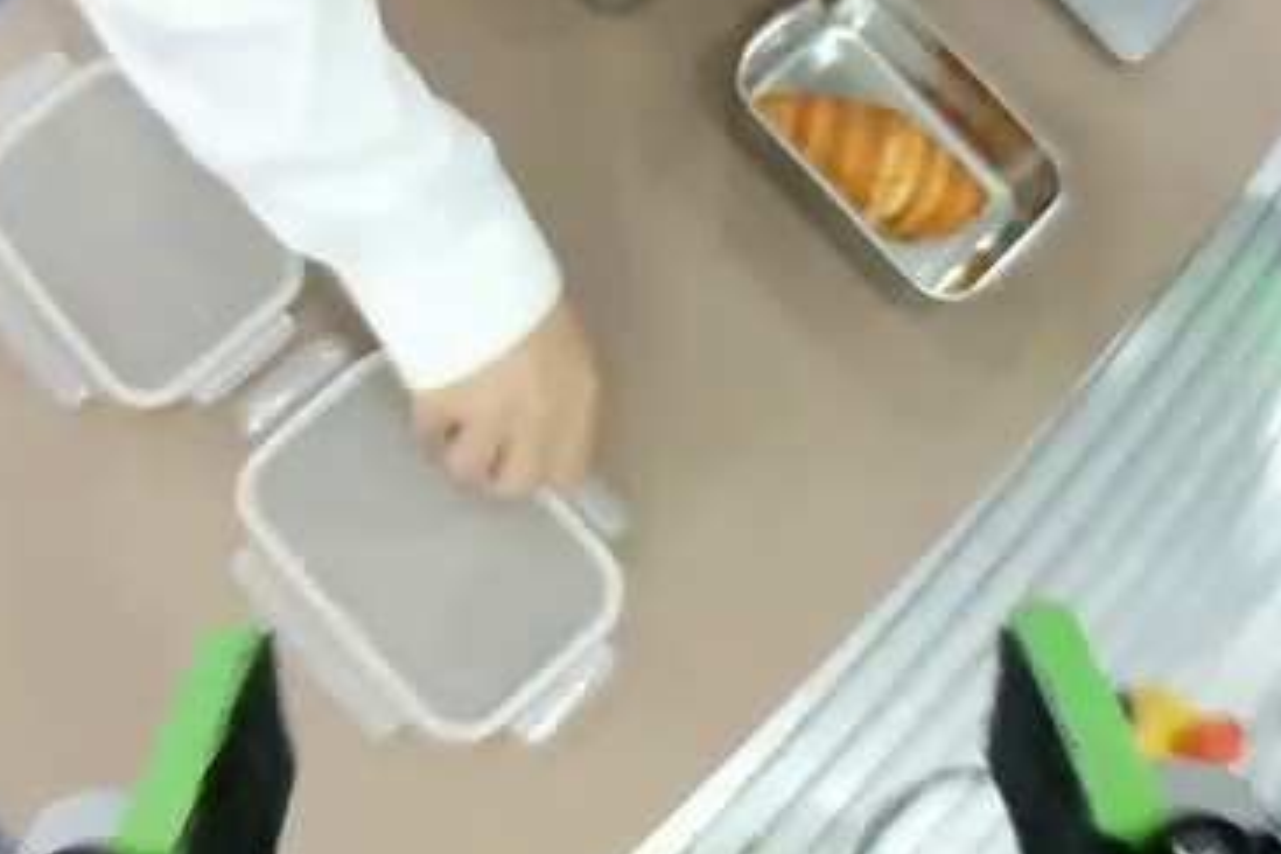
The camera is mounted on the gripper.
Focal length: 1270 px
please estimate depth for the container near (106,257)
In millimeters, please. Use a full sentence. Relative to the camera, the container near (106,257) sits at a depth of 648 millimeters.
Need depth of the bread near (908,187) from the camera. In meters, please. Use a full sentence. The bread near (908,187) lies at roughly 0.700 meters from the camera.
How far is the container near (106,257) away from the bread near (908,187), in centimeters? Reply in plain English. Straight-line distance, the container near (106,257) to the bread near (908,187): 44.4 centimeters.
